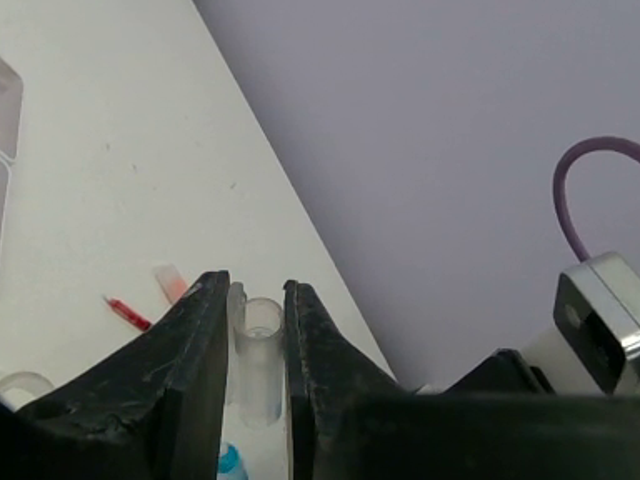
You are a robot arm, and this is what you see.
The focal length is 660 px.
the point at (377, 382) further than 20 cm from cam No.
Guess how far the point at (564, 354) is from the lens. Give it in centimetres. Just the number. 27.4
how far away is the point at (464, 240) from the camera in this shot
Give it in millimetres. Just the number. 840
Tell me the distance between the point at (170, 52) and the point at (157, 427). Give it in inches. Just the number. 32.3
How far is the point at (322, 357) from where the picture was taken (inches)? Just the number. 3.8
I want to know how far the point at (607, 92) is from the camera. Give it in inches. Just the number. 28.6
